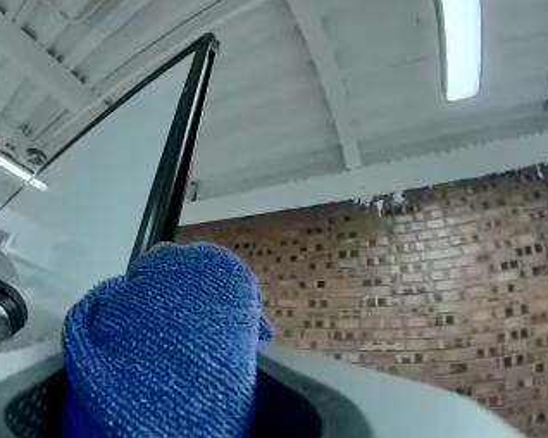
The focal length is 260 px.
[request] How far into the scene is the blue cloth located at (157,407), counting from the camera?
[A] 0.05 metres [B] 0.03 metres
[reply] A
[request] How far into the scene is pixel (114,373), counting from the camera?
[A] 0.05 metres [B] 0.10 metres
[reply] A
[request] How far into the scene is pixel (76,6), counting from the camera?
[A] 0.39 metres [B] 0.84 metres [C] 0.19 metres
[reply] B
